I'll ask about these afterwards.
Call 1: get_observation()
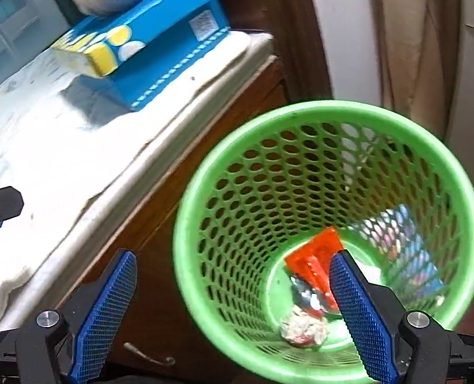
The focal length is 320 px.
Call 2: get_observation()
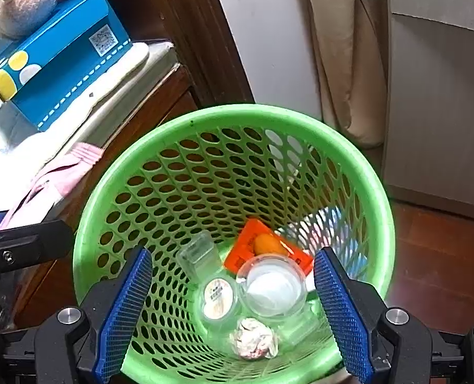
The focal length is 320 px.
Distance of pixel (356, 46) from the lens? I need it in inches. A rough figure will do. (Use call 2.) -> 25
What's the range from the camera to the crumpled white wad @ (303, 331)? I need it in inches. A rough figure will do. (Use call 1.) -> 15
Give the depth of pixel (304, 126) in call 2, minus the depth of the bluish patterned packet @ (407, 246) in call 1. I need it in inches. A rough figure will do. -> -3
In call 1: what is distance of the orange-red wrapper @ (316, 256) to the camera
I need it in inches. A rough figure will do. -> 17
